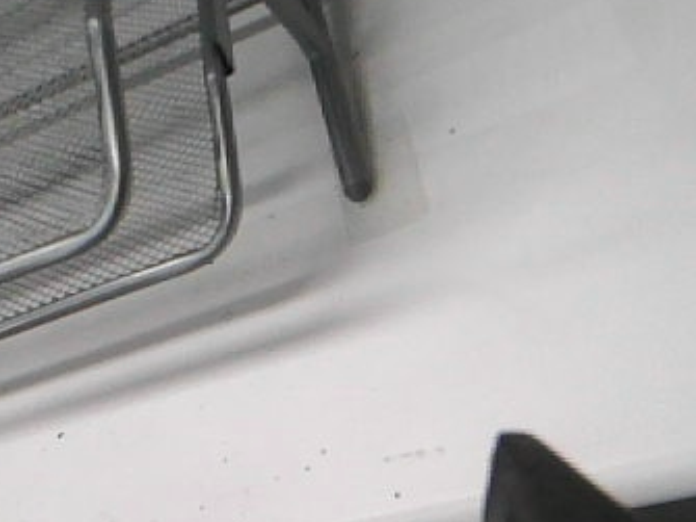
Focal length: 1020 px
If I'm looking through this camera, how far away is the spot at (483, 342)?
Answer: Around 0.325 meters.
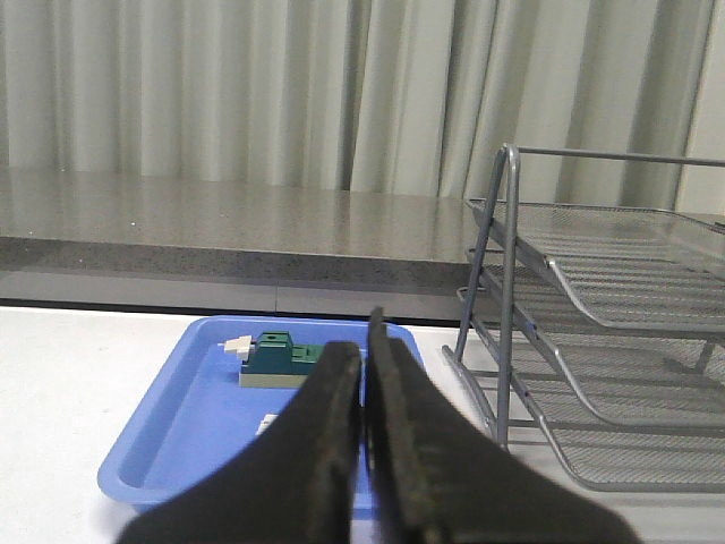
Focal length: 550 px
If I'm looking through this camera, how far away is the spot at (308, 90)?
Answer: Around 1.203 meters.
